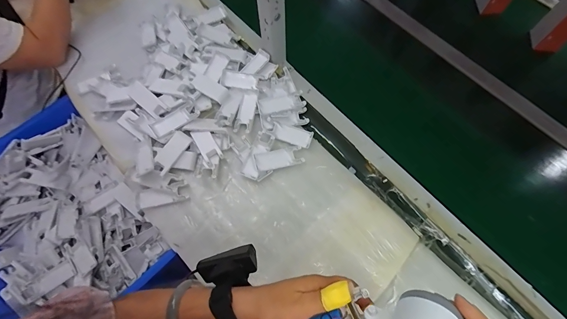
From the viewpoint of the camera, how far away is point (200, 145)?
0.621 metres

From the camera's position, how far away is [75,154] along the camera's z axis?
0.758m

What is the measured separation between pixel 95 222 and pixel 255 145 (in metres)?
0.416

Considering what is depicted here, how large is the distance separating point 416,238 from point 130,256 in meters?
0.602

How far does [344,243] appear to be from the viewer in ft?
1.824

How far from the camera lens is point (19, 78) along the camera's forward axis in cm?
77.4

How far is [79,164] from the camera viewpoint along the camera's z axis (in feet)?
2.524

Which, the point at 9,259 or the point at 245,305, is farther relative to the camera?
the point at 9,259

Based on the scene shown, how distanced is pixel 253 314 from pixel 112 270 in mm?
493

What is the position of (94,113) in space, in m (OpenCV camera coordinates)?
(-0.421, -0.103, 0.655)

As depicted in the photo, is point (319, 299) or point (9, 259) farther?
point (9, 259)

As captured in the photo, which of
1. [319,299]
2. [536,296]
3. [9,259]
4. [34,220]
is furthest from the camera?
[34,220]

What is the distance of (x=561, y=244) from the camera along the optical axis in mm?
883

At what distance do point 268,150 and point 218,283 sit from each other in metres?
0.327

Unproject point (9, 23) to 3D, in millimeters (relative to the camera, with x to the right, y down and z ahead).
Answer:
(-570, -284, 612)

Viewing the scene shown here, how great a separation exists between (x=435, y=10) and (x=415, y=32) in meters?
0.274

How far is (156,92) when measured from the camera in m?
0.650

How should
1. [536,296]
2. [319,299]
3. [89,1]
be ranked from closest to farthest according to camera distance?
1. [319,299]
2. [536,296]
3. [89,1]

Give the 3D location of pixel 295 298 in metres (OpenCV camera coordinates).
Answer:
(0.013, 0.142, 0.300)

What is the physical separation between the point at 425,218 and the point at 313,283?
36.0 cm

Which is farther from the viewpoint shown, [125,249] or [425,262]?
[125,249]

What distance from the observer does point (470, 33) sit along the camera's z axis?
2.956ft

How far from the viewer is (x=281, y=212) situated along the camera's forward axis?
0.584 metres
